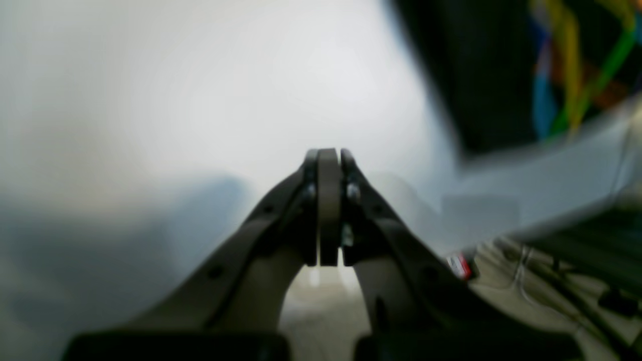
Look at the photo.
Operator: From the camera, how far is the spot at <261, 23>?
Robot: 16.0 cm
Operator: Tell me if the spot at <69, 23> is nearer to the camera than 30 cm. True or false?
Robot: true
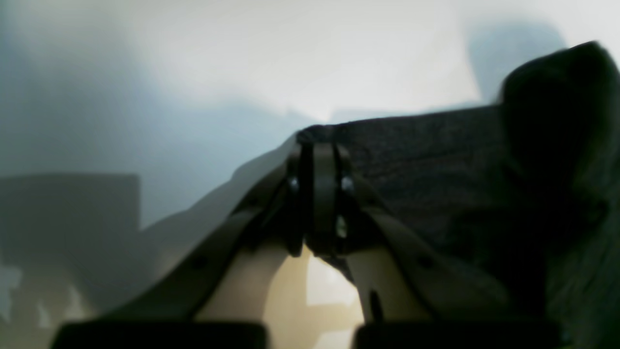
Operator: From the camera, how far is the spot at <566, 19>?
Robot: 16.4 cm
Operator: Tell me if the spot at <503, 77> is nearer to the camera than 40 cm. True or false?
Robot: true
